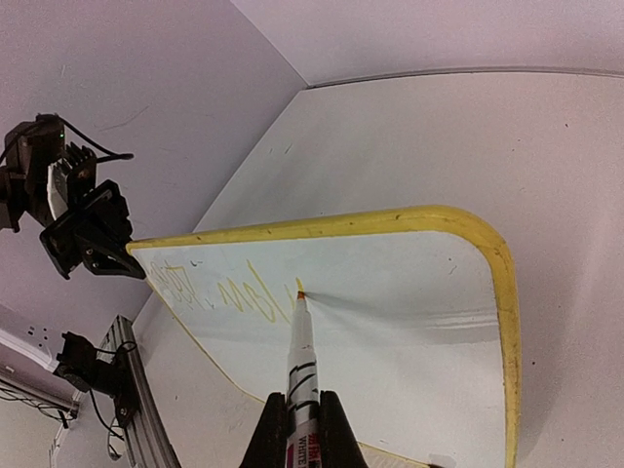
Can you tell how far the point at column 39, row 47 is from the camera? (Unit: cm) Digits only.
45.5
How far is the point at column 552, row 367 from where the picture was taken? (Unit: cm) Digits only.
19.3
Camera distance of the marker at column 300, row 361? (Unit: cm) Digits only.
9.8
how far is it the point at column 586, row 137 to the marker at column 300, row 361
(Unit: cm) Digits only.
36.4
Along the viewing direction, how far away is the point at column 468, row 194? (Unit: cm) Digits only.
33.0
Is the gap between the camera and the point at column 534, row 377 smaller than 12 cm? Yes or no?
No.
